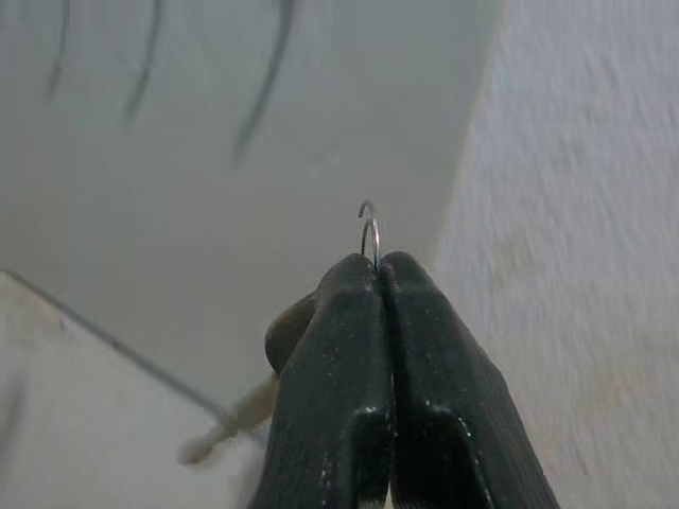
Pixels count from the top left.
**Question:** Is distance camera to the surface at (383, 151) smaller than 0.2m? Yes or no?
**Answer:** Yes

**Question:** What distance is the surface at (290, 170) from the camera at? Roughly is fine.
**Answer:** 0.14m

**Question:** Which sits closer to the camera, the surface at (359, 41) or the surface at (646, 146), in this frame?
**Answer:** The surface at (646, 146)

**Question:** What's the camera's distance to the surface at (529, 87)? Roughly is fine.
**Answer:** 0.10m

**Question:** What's the camera's distance to the surface at (659, 164)? Roughly is fine.
**Answer:** 0.10m

**Question:** Give me the range from the camera to the surface at (609, 28). Roughly is fine.
**Answer:** 0.10m

